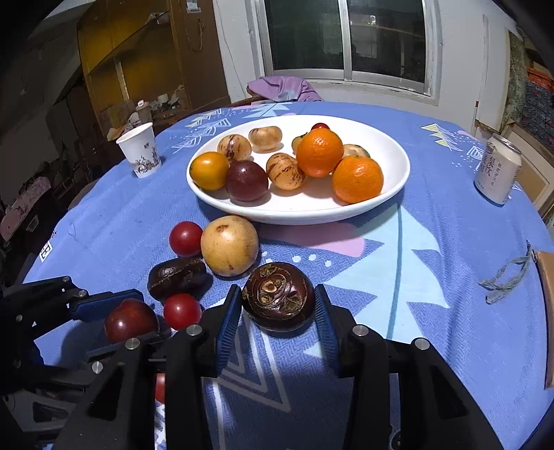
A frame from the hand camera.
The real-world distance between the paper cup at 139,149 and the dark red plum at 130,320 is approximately 11.7 inches.
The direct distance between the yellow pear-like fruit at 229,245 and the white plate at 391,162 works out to 8.0 inches.
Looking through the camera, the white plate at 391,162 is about 8.4 inches away.
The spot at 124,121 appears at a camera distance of 50.9 inches.
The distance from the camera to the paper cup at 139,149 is 10.9 inches.
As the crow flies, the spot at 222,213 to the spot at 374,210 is 5.9 inches.
